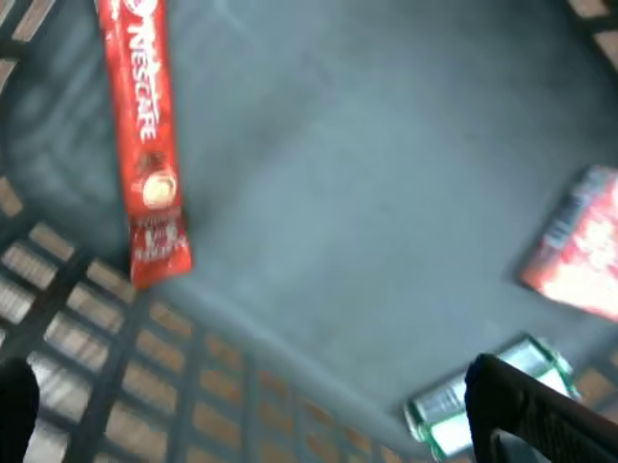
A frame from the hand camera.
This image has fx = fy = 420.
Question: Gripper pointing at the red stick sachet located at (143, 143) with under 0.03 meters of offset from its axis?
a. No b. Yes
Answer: a.

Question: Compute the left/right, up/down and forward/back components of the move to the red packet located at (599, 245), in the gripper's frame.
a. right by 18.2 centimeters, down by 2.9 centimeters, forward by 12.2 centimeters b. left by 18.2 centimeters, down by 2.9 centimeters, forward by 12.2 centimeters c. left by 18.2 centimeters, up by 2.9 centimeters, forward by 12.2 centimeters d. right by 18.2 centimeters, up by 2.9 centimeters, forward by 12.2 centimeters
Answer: a.

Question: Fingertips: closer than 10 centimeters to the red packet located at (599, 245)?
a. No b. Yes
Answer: a.

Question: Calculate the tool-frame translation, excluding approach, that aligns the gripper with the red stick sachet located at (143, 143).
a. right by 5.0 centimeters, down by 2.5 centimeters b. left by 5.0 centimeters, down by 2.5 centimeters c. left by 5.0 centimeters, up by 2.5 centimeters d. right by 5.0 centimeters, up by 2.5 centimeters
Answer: c.

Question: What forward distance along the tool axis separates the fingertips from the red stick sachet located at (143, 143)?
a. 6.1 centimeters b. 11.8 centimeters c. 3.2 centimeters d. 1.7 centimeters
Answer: b.

